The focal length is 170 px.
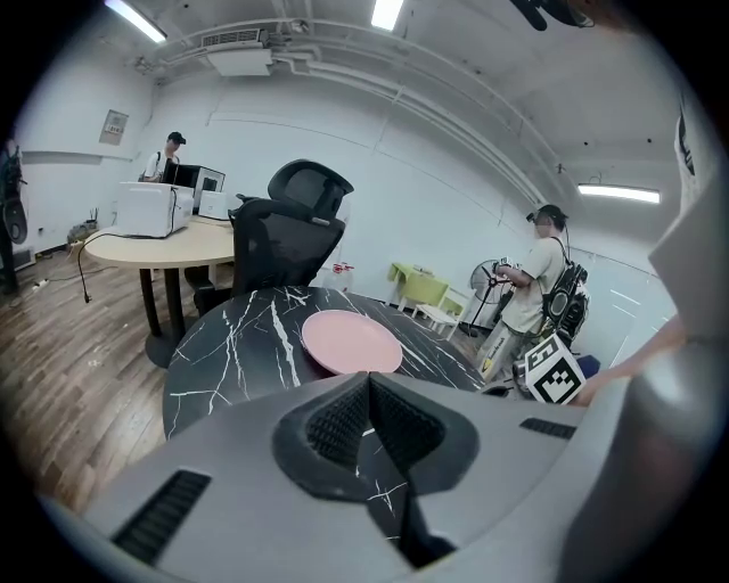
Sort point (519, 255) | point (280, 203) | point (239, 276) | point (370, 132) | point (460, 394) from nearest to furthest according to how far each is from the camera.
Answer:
point (460, 394), point (280, 203), point (239, 276), point (370, 132), point (519, 255)

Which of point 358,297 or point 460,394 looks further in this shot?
point 358,297

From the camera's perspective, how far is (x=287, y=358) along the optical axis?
31.3 centimetres

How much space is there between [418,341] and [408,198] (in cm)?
223.8

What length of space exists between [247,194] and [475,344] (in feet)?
13.521

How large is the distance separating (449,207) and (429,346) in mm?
2517

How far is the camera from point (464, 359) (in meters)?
0.527

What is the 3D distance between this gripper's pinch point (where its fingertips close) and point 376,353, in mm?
323

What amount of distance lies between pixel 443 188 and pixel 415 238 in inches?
35.00

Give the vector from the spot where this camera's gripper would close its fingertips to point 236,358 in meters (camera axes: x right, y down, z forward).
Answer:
(-0.246, 0.070, 0.151)

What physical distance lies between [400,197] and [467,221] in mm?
1197

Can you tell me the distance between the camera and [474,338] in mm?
2746

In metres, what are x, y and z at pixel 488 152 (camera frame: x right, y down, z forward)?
(1.662, -1.900, 1.653)

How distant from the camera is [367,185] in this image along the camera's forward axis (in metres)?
2.063

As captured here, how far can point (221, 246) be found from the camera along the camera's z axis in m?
0.702

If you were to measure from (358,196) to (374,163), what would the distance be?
511 mm

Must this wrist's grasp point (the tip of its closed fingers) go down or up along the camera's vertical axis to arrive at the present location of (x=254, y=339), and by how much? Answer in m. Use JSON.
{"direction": "down", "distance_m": 0.050}

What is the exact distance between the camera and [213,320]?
313mm

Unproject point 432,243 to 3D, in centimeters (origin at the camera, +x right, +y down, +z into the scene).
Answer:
(101.0, -73.6, 246.8)

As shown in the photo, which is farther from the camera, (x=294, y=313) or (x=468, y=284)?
(x=468, y=284)

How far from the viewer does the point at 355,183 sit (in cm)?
203.8

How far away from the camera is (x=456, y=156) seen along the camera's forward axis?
203.6 cm

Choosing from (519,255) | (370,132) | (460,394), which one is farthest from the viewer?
(519,255)

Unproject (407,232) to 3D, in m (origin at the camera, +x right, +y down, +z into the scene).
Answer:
(0.595, -0.843, 2.363)

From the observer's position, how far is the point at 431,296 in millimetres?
2066

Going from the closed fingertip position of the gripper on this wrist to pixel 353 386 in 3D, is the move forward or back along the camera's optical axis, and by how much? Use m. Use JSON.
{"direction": "back", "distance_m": 0.022}
